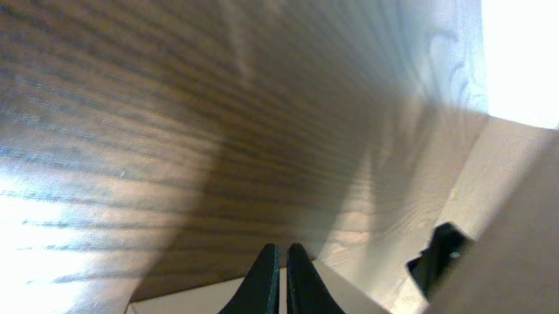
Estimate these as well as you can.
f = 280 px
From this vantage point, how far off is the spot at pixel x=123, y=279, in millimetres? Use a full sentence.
The distance between the lens and the spot at pixel x=123, y=279 is 131 mm.
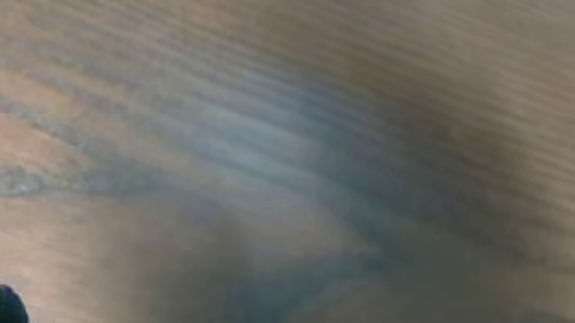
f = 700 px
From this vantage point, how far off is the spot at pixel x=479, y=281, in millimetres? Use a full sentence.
The distance between the lens and the spot at pixel x=479, y=281 is 248 mm.
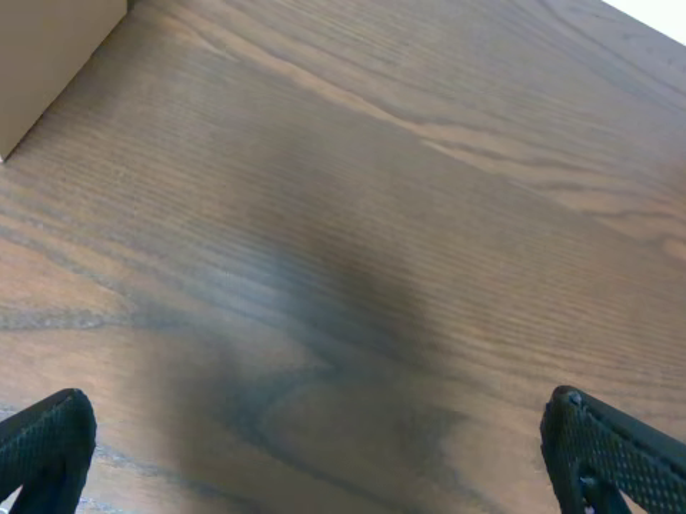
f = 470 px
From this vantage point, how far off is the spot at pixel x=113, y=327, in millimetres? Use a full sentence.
The distance between the lens and the spot at pixel x=113, y=327 is 208 mm.
